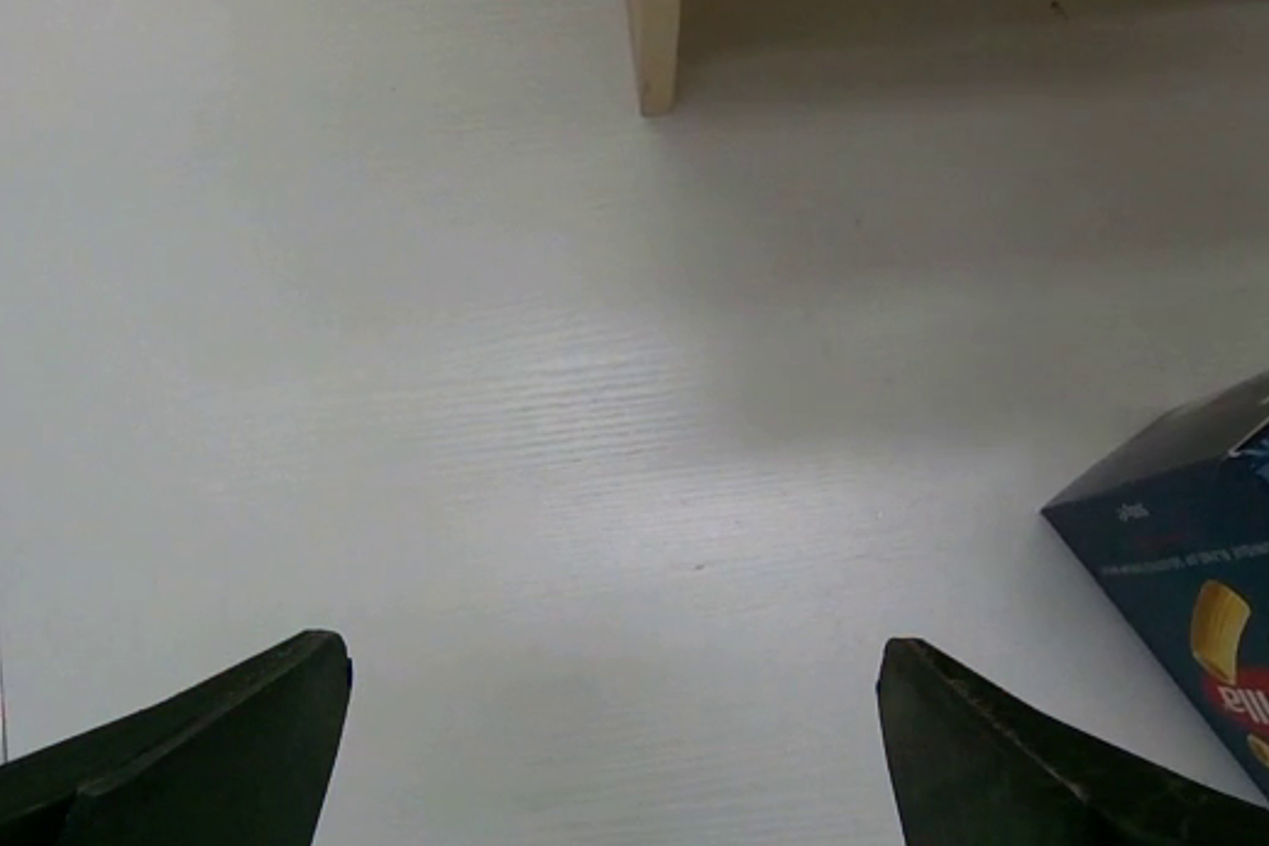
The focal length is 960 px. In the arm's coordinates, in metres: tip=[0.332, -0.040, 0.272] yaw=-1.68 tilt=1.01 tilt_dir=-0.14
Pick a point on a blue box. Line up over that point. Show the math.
Blue box: at (1260, 529)
Where the gripper would land: (610, 666)
Offset right in the image ≈ 0.197 m
Offset up in the image ≈ 0.040 m
Image right, in the arm's axes = (cos(yaw), sin(yaw)) = (cos(-1.68), sin(-1.68)) = (-0.109, -0.994)
Image up, in the arm's axes = (-sin(yaw), cos(yaw)) = (0.994, -0.109)
Move = offset right × image right + offset up × image up = 0.197 × (-0.109, -0.994) + 0.040 × (0.994, -0.109) = (0.018, -0.200) m
Goal = tip + move = (0.332, -0.040) + (0.018, -0.200) = (0.350, -0.240) m
Length of the move = √(0.018² + (-0.200)²) = 0.201 m
Already lined up (within 0.02 m)? 0.201 ≥ 0.02, so no
